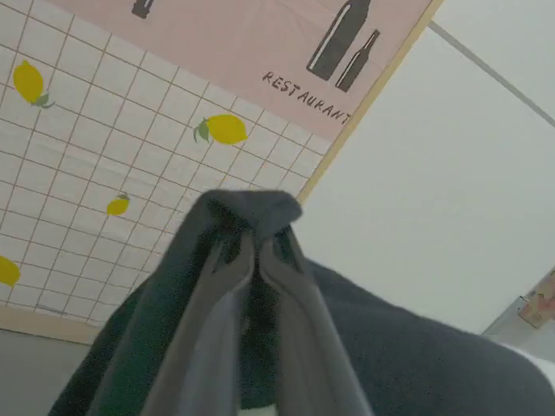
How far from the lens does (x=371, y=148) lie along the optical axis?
951 mm

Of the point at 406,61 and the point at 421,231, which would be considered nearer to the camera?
the point at 406,61

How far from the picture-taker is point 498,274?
1409 mm

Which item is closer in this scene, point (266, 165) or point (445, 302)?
point (266, 165)

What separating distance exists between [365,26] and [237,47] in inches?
7.86

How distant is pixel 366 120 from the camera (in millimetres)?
898

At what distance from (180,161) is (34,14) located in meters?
0.284

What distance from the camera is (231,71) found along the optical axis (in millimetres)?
572

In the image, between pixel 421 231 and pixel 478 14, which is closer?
pixel 478 14

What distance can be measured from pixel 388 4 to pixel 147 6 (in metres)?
0.351

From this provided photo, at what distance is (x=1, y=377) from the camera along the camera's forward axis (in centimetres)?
66.7

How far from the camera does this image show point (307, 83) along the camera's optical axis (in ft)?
2.028

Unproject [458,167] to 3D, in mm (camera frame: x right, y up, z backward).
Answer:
(470, 109, -1071)

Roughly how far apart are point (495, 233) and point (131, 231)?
43.24 inches

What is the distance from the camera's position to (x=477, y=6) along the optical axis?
82.5cm

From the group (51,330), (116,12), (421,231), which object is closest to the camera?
(116,12)

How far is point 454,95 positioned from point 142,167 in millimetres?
729

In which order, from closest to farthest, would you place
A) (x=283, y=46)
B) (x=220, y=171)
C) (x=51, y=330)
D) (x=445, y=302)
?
(x=283, y=46) < (x=220, y=171) < (x=51, y=330) < (x=445, y=302)

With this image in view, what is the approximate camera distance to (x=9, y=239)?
0.618 meters

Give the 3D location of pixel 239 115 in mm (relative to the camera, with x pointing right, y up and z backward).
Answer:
(-60, 148, -614)

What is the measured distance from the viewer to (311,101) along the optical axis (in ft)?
2.094

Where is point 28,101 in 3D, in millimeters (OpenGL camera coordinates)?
(-347, 148, -509)

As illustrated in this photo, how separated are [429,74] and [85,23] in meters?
0.712
